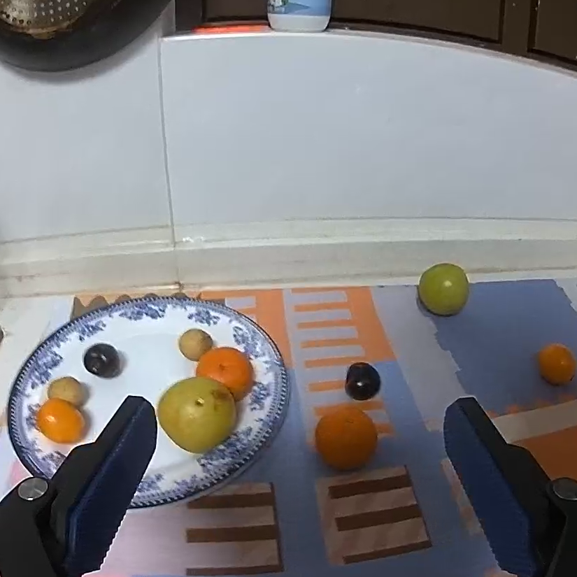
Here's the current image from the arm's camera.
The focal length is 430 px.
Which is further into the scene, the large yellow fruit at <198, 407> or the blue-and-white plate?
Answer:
blue-and-white plate
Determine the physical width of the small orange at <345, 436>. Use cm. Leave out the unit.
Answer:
4
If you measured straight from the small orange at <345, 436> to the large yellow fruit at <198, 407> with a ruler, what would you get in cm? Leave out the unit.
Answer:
9
